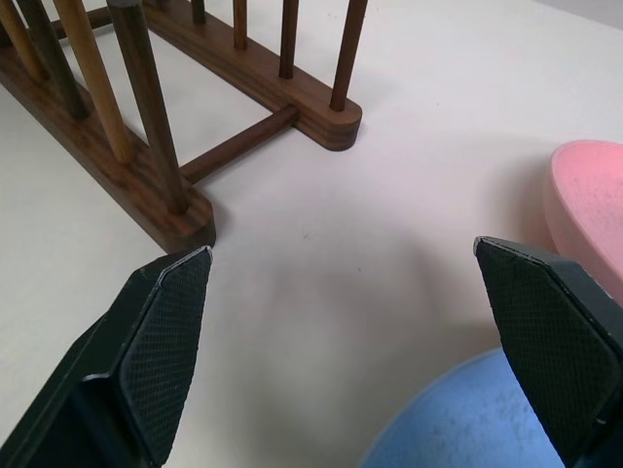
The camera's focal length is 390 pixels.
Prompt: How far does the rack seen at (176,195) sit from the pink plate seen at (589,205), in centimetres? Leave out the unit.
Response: 20.4

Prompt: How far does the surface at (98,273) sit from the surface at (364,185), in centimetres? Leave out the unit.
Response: 13.2

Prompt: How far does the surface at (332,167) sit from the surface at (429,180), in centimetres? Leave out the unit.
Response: 5.4

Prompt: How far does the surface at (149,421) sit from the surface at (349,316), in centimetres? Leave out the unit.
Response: 10.3

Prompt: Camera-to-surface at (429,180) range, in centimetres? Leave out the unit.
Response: 20.9

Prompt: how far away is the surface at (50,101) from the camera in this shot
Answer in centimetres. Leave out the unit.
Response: 19.2

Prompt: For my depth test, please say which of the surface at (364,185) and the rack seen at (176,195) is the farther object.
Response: surface at (364,185)

